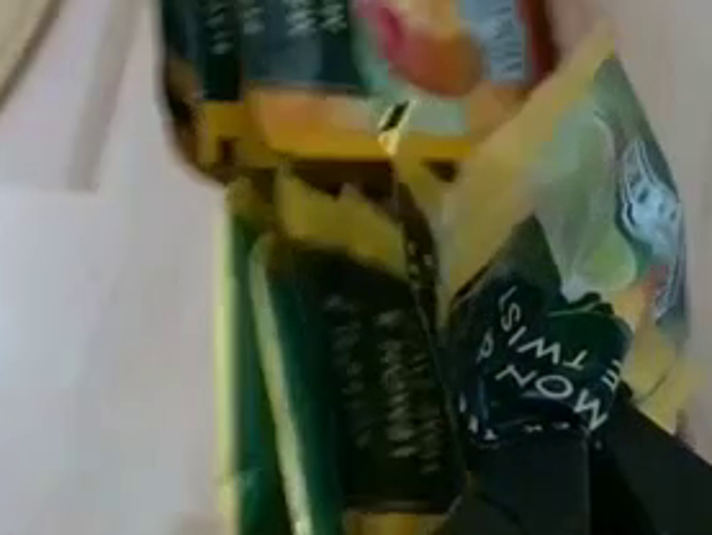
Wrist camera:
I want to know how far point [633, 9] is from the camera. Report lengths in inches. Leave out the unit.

8.2

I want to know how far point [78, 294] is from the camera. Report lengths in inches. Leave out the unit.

9.6

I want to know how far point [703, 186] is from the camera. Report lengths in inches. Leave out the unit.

7.6

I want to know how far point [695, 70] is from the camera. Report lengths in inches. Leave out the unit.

7.8

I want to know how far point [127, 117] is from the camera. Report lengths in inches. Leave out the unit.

9.9

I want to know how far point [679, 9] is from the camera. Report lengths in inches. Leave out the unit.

8.0

